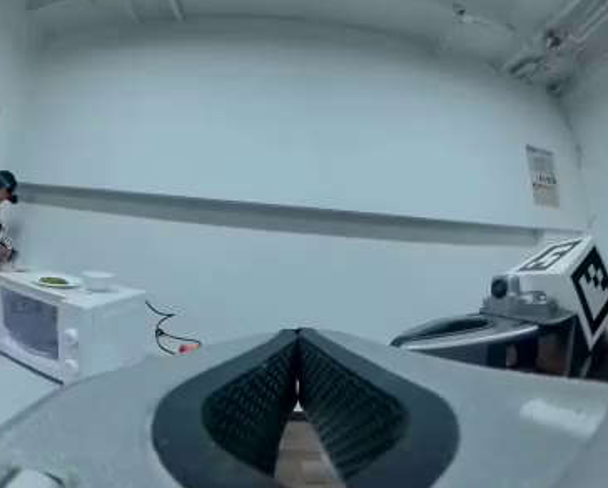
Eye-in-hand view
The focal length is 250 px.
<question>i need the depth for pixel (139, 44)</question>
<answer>Pixel (139, 44) sits about 5.0 ft away.</answer>
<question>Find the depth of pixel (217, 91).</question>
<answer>Approximately 5.2 ft.</answer>
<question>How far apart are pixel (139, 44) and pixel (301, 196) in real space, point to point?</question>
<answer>6.5 ft or so.</answer>
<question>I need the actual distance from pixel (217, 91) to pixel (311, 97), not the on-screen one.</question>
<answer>Roughly 2.3 ft in a straight line.</answer>
